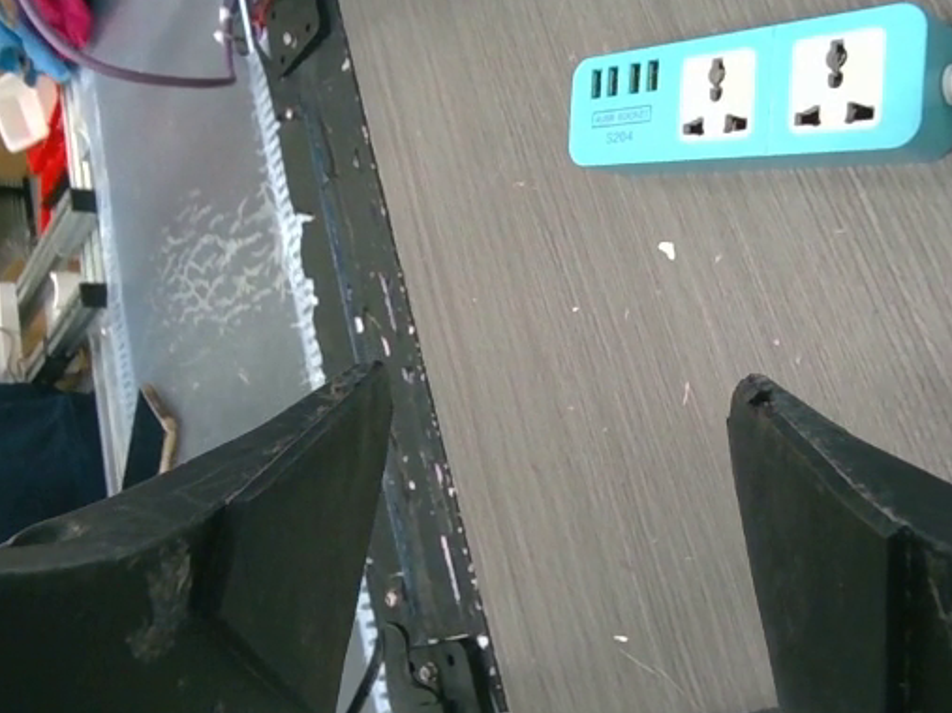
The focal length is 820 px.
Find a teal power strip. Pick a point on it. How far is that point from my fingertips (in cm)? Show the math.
Where the fingertips would meet: pixel (555, 392), depth: about 14.9 cm
Teal power strip: pixel (806, 91), depth: about 29.0 cm
Forward = object depth - fingertip depth = 29.0 - 14.9 = 14.1 cm
Right of the fingertips: about 8.7 cm
Down from the fingertips: about -9.0 cm
Total distance = sqrt(forward^2 + right^2 + down^2) = sqrt(14.1^2 + 8.7^2 + (-9.0)^2) = 18.9 cm
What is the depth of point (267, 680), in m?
0.09
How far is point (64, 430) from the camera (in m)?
0.90
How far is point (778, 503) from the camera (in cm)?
11.7
